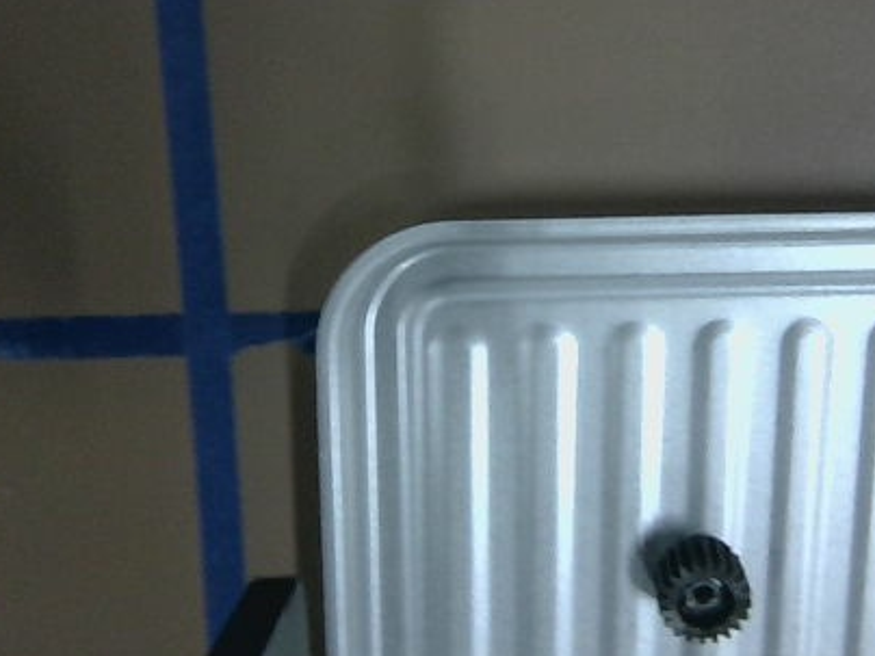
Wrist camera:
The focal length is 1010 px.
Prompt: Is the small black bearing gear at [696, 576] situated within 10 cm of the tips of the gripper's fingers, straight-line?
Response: Yep

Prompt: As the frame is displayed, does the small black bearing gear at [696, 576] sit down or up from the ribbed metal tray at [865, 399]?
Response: Down

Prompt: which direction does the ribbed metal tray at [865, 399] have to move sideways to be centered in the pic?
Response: Left

